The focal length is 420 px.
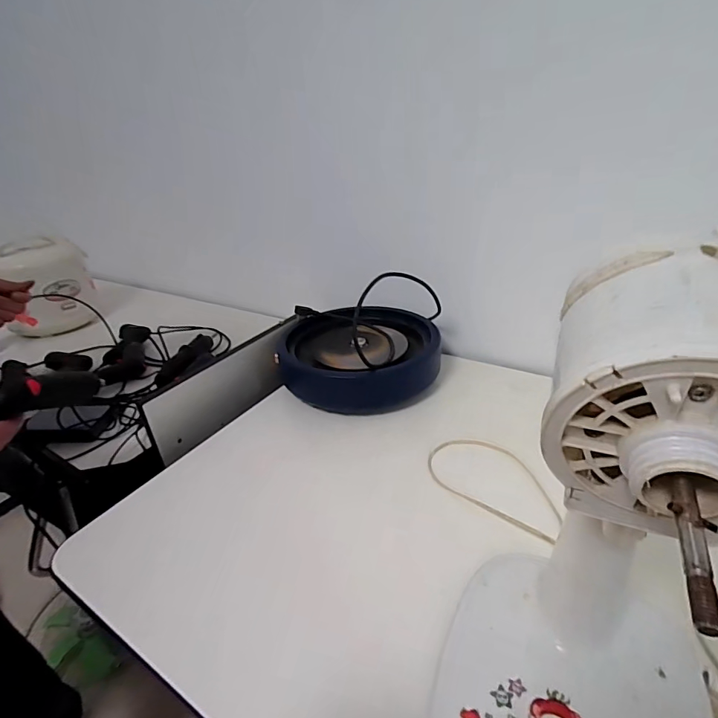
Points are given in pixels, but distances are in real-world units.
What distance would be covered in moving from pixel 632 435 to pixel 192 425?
68.6 centimetres

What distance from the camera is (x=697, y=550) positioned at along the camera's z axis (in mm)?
146

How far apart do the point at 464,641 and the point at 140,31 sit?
141.4 centimetres

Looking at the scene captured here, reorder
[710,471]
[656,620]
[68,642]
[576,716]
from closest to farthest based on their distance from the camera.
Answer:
[710,471] < [576,716] < [656,620] < [68,642]

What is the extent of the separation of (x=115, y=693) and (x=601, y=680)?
1107 mm

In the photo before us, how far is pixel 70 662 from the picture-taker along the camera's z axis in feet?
3.483

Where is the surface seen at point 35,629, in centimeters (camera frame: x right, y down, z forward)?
(-84.8, 71.0, 110.6)

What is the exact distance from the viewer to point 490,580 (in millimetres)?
397

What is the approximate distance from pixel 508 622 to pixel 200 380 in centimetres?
56.3

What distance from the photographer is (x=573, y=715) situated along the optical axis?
0.303m

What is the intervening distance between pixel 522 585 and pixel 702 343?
0.320 meters

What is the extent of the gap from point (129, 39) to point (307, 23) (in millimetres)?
506

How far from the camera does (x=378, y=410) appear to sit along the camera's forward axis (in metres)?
0.716

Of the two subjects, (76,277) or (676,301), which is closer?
(676,301)

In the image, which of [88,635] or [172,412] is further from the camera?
[88,635]

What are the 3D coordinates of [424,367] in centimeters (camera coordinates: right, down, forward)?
(11.5, 1.5, 73.8)

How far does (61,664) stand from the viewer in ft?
3.451

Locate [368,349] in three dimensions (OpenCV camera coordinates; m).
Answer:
(0.017, -0.017, 0.781)

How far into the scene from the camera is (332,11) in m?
1.275

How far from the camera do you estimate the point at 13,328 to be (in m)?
1.051

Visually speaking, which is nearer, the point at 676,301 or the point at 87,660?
the point at 676,301

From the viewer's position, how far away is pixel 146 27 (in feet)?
3.478

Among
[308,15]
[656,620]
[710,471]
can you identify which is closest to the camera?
[710,471]
